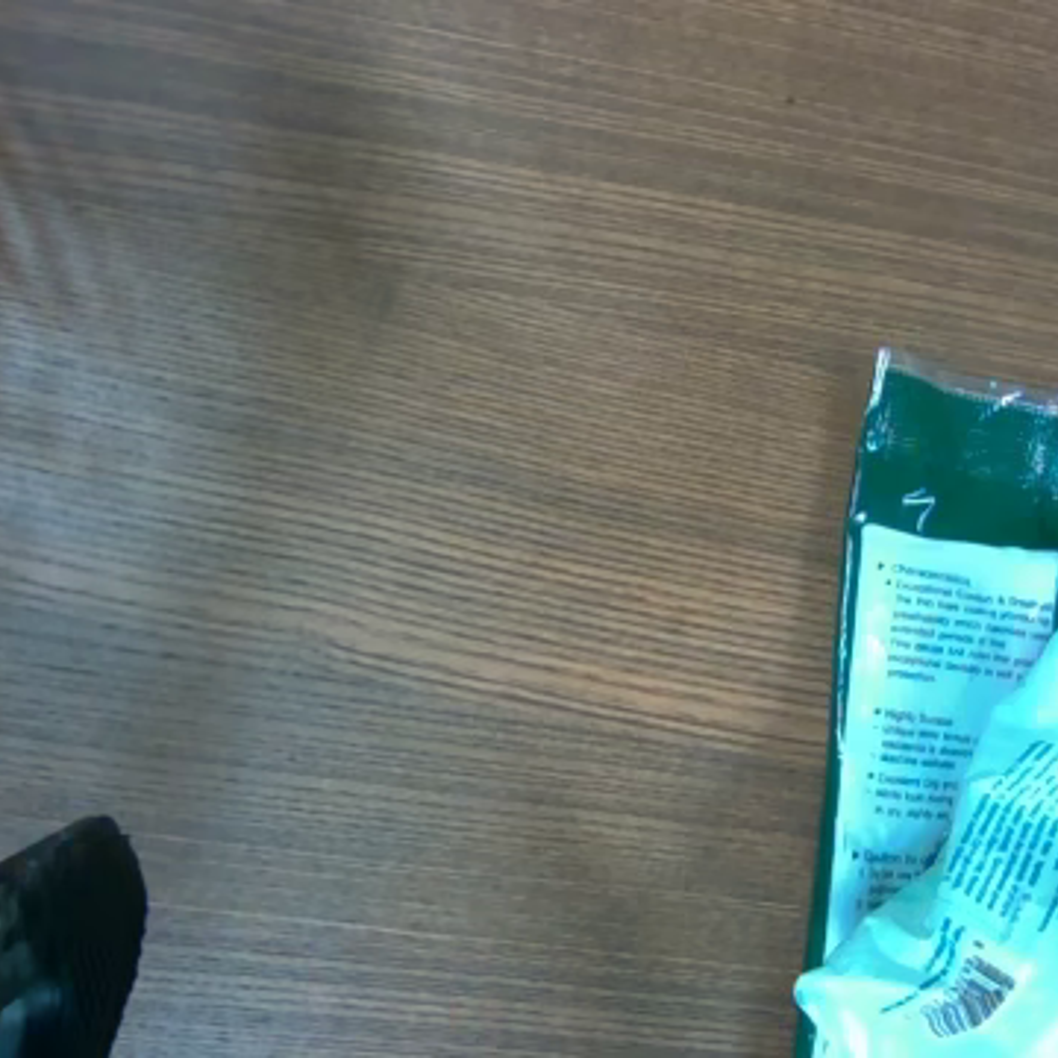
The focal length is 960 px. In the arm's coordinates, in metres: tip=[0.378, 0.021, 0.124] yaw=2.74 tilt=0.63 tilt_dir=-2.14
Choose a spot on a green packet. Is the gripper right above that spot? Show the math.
Green packet: at (1021, 483)
Going straight down, the gripper lands at: (565, 766)
Error right in the image ≈ 0.116 m
Error up in the image ≈ 0.073 m
Image right, in the arm's axes = (cos(yaw), sin(yaw)) = (cos(2.74), sin(2.74)) = (-0.920, 0.391)
Image up, in the arm's axes = (-sin(yaw), cos(yaw)) = (-0.391, -0.920)
Move = error right * image right + error up * image up = 0.116 * (-0.920, 0.391) + 0.073 * (-0.391, -0.920) = (-0.135, -0.022) m
Target = tip + move = (0.378, 0.021) + (-0.135, -0.022) = (0.243, -0.001) m
Length of the move = sqrt((-0.135)^2 + (-0.022)^2) = 0.137 m
Lined up (within 0.02 m)? 0.137 >= 0.02, so no
